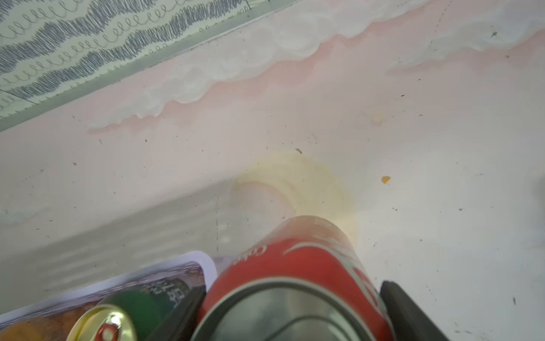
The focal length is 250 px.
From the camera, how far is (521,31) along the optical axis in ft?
0.739

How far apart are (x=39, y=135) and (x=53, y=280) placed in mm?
217

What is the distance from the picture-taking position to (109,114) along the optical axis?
38.3 centimetres

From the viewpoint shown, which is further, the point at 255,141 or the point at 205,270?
the point at 255,141

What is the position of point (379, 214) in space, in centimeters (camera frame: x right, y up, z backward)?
(10.5, -3.9, -23.6)

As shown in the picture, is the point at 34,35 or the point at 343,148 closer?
the point at 343,148

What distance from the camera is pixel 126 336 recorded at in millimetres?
164

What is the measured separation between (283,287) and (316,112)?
23.4 cm

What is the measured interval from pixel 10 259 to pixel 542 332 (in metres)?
0.602

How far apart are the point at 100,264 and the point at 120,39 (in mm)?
291

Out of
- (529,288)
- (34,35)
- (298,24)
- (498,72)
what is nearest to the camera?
(529,288)

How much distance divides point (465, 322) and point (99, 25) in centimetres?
52.1

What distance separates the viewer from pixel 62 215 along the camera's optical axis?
0.367 metres

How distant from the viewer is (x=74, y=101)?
1.361ft

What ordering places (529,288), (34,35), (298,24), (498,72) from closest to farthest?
(529,288)
(498,72)
(298,24)
(34,35)

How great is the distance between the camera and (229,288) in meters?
0.075

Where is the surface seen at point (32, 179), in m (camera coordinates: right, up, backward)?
(-0.358, -0.011, -0.403)

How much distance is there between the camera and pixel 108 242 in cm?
33.3

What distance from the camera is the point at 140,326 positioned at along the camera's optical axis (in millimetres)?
167

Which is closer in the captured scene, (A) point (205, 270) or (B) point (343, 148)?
(A) point (205, 270)

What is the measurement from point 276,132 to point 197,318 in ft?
0.754

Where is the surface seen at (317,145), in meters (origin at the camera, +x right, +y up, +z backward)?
(0.051, 0.027, -0.271)

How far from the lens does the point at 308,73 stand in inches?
11.53
